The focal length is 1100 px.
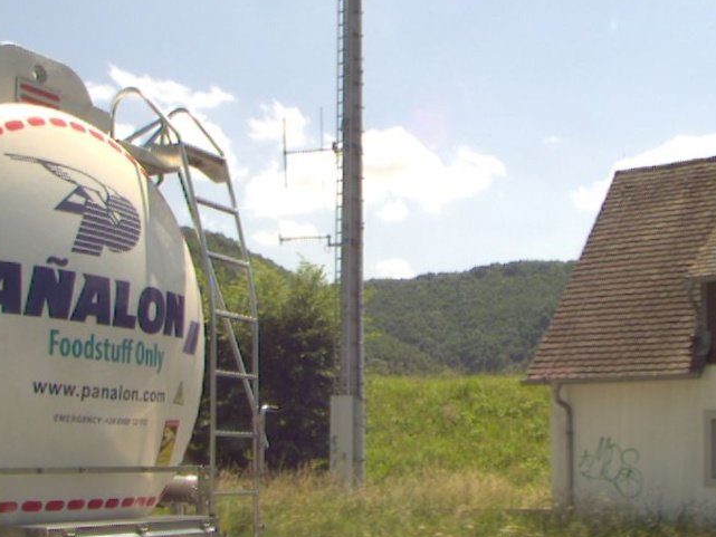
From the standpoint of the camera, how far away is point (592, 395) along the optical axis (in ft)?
62.8

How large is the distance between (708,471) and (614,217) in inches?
232

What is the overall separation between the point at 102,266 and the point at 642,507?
49.6 feet

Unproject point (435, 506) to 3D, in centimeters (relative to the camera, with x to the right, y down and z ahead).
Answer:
(138, 409, 1934)

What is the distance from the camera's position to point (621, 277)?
20339 mm

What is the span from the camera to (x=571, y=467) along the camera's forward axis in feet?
62.5

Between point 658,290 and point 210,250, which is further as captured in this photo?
point 658,290

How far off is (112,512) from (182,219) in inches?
56.0

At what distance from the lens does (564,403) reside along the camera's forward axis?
19.2 meters

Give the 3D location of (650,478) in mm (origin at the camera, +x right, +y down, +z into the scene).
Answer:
(4946, 3409, 18278)

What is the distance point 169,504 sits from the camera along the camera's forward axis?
17.5 feet

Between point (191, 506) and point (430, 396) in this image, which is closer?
point (191, 506)

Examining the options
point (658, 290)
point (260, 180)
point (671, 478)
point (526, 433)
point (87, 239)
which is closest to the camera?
point (87, 239)

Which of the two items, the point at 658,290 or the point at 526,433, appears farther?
the point at 526,433

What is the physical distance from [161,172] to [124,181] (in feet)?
1.03

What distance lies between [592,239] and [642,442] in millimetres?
4623

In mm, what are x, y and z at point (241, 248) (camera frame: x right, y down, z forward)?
(-639, -99, 6087)

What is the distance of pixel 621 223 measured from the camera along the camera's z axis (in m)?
21.6

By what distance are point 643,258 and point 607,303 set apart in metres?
1.18

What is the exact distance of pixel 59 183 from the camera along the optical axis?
4849 millimetres

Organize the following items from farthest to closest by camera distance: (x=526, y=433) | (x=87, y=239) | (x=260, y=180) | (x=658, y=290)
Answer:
(x=526, y=433), (x=658, y=290), (x=260, y=180), (x=87, y=239)

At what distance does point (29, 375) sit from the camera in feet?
15.0

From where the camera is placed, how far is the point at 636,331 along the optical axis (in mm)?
19048
